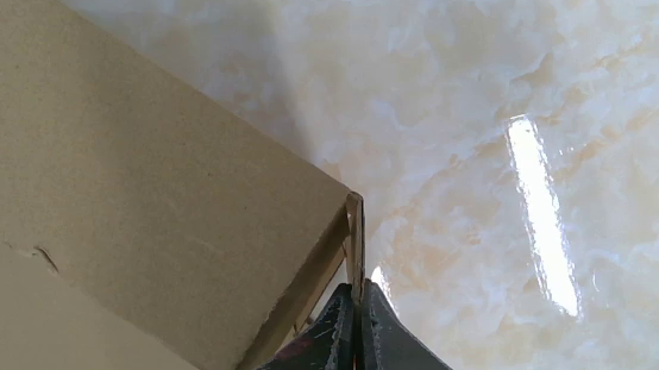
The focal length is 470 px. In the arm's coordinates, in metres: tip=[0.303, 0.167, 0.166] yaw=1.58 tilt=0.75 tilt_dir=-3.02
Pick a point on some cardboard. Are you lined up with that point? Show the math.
Cardboard: at (171, 219)
Spot straight below the gripper: (388, 230)
Gap right in the picture ≈ -0.056 m
Gap up in the picture ≈ 0.024 m
Picture right, in the arm's axes = (cos(yaw), sin(yaw)) = (cos(1.58), sin(1.58)) = (-0.009, 1.000)
Picture up, in the arm's axes = (-sin(yaw), cos(yaw)) = (-1.000, -0.009)
Move = gap right · picture right + gap up · picture up = -0.056 · (-0.009, 1.000) + 0.024 · (-1.000, -0.009) = (-0.023, -0.056) m
New position = tip + move = (0.303, 0.167) + (-0.023, -0.056) = (0.280, 0.111) m
Length of the move = √((-0.023)² + (-0.056)²) = 0.061 m
Lined up (within 0.02 m)? 0.061 ≥ 0.02, so no
